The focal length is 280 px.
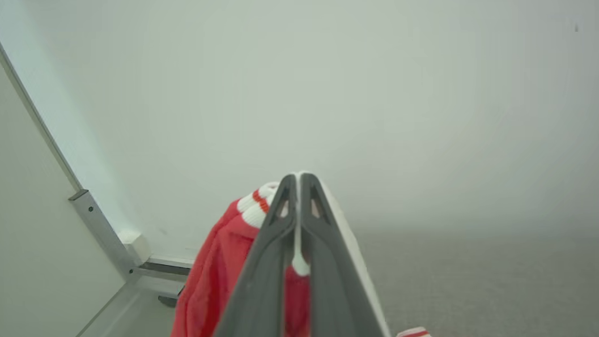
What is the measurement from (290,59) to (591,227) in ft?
1.905

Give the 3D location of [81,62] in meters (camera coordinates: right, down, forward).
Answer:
(-0.472, -0.231, 0.574)

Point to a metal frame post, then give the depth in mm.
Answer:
[101, 231], 703 mm

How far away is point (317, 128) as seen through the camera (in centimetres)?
50.4

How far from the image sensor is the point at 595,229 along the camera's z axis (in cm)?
44.0

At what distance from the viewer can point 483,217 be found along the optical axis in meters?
0.486

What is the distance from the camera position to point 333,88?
0.466 m

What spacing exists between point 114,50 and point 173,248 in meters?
0.517

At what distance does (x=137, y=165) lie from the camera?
0.654 meters

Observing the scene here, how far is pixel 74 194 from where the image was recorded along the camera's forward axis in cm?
64.2

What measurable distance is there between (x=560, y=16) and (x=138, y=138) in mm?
775

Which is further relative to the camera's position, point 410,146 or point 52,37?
point 52,37

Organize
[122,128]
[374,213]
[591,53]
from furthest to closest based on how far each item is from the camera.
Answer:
[122,128] > [374,213] > [591,53]

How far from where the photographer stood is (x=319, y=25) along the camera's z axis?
432 millimetres

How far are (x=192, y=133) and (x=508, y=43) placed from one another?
0.563 metres

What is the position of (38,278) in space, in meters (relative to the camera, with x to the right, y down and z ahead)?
(-0.584, 0.247, 0.569)

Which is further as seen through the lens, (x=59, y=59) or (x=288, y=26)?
(x=59, y=59)

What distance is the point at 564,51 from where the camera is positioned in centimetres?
36.3

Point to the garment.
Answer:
[215, 276]
